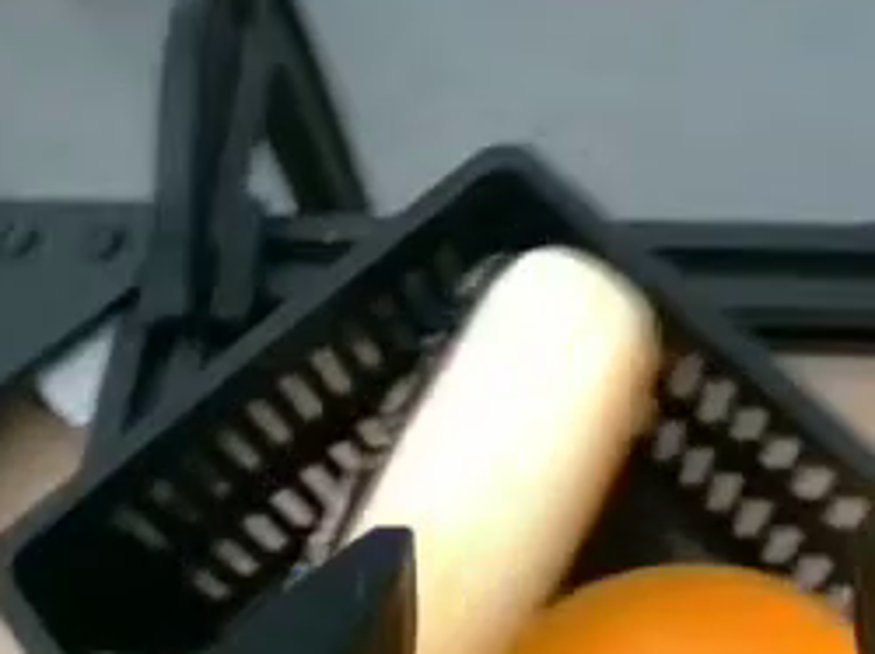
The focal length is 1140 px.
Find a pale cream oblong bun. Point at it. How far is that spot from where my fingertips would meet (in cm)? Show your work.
Where the fingertips would meet: at (632, 568), depth: about 11.0 cm
Pale cream oblong bun: at (491, 484), depth: about 16.7 cm
Forward = object depth - fingertip depth = 16.7 - 11.0 = 5.7 cm
Right of the fingertips: about -1.5 cm
Down from the fingertips: about -0.2 cm
Distance = sqrt(forward^2 + right^2 + down^2) = sqrt(5.7^2 + (-1.5)^2 + (-0.2)^2) = 5.9 cm
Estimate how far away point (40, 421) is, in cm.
24.3
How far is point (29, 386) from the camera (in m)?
0.228
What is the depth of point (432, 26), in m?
1.424
